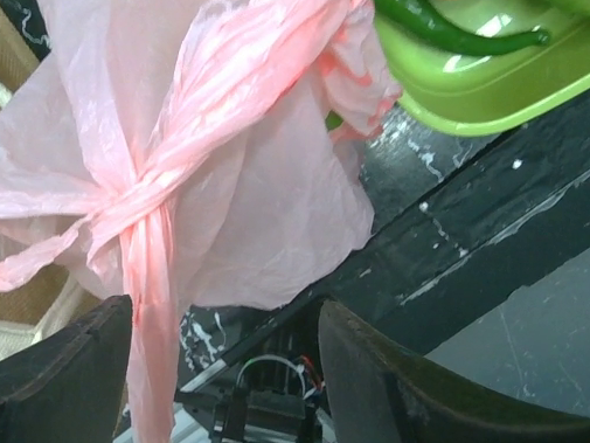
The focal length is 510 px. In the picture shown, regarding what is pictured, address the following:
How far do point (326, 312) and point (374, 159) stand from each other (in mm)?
307

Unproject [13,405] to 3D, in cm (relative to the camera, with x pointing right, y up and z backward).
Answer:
(-3.9, -2.5, -6.4)

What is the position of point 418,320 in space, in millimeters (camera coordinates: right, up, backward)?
(111, -91, -473)

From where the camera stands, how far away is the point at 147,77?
0.603ft

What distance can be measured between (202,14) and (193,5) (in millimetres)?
46

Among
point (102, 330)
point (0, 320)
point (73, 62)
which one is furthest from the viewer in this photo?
point (0, 320)

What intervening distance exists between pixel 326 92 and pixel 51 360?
6.42 inches

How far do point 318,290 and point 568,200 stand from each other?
8.51 inches

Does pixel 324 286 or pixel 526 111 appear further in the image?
pixel 324 286

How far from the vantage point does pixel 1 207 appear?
0.172m

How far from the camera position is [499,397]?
0.263ft

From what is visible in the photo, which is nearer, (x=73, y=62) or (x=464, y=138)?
(x=73, y=62)

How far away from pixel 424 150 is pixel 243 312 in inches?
8.50

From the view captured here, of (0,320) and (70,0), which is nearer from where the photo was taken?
(70,0)

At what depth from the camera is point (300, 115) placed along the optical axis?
0.202 m

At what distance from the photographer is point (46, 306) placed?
25.2 cm

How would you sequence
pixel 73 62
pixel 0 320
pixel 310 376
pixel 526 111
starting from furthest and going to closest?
pixel 310 376 > pixel 526 111 > pixel 0 320 > pixel 73 62

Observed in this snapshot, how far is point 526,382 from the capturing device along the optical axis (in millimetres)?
489

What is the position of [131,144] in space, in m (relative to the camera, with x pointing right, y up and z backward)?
(-0.057, 0.027, -0.171)

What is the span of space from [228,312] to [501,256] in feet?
0.807

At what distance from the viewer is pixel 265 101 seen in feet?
0.536

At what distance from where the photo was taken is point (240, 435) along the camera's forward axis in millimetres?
345

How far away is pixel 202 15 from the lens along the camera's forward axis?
6.30 inches
